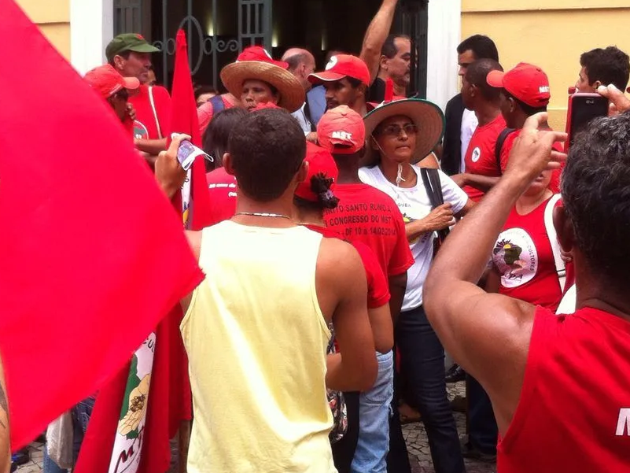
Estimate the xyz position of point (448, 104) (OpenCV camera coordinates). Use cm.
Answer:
(84, -83, 679)

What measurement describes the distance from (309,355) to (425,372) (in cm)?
200

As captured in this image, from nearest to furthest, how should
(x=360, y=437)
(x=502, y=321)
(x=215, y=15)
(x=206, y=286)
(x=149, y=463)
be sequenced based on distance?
(x=502, y=321) < (x=206, y=286) < (x=149, y=463) < (x=360, y=437) < (x=215, y=15)

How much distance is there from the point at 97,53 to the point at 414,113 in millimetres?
3315

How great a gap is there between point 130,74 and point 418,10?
1.94 meters

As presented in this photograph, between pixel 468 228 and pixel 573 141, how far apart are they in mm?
270

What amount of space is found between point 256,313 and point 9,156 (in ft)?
3.03

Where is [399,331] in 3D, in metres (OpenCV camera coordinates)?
(0.38, 0.43, 4.91)

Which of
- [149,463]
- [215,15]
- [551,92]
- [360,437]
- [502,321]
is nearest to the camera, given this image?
[502,321]

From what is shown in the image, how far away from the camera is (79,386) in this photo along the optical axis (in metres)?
2.12

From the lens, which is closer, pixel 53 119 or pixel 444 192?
pixel 53 119

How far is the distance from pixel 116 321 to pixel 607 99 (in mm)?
1208

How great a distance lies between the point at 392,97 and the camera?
7031 millimetres

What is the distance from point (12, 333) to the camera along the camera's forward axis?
2.14 metres

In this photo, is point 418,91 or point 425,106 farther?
point 418,91

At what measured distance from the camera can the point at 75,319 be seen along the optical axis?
217cm

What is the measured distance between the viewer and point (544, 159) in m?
2.26

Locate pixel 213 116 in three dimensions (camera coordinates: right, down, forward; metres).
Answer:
(-0.53, -0.63, 5.55)

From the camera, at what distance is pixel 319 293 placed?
9.76ft

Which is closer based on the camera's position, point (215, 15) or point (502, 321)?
point (502, 321)

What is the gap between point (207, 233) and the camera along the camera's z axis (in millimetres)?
3025

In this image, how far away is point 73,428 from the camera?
4.11 m

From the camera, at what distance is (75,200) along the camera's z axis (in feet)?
7.27
